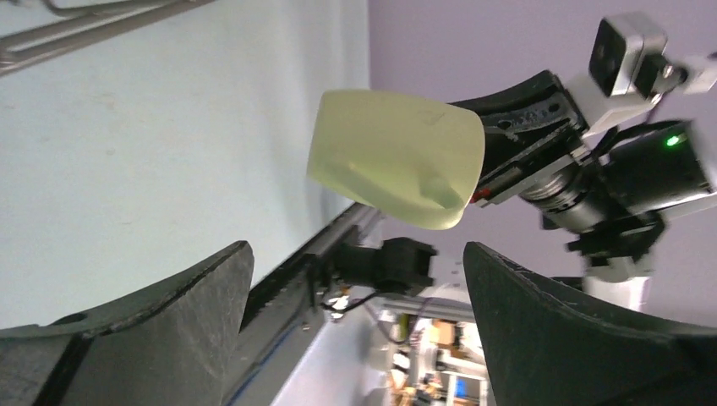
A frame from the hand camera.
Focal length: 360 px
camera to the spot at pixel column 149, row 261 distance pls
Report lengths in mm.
Estimated at 255 mm.
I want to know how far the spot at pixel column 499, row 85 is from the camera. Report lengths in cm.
Depth: 71.9 cm.
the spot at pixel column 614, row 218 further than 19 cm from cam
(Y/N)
Y
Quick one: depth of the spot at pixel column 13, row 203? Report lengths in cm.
Close to 17.7 cm.
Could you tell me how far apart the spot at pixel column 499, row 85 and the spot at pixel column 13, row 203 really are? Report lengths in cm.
Straight line: 74.0 cm.
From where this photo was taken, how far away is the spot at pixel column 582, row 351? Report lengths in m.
Estimated at 0.069 m.
